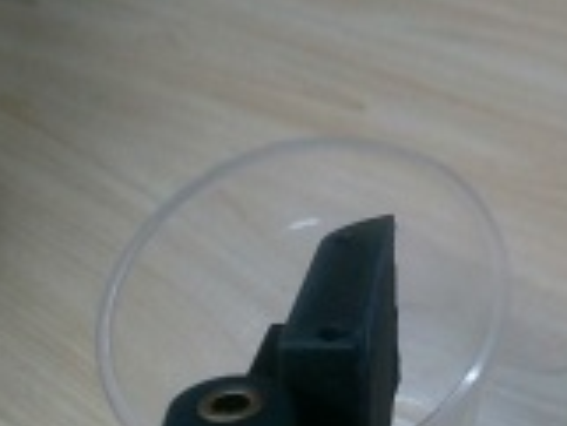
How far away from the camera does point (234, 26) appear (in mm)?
341

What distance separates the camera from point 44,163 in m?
0.31

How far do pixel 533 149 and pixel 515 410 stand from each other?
0.10m

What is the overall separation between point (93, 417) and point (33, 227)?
84 mm

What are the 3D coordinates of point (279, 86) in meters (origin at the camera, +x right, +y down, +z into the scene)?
(0.000, -0.050, 0.310)

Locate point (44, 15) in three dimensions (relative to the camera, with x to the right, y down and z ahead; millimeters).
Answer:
(-104, -88, 374)

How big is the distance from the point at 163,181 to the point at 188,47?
75 millimetres

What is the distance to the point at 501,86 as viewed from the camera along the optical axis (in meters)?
0.28

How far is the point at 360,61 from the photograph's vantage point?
1.012 ft

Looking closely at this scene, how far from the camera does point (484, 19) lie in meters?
0.31

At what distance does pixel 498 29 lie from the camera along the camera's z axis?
30.3 cm

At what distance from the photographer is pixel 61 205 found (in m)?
0.29

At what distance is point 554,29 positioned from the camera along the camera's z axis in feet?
0.97

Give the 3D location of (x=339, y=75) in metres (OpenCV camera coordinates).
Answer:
(0.024, -0.054, 0.306)

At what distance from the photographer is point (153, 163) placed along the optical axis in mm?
297

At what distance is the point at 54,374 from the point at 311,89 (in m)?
0.14
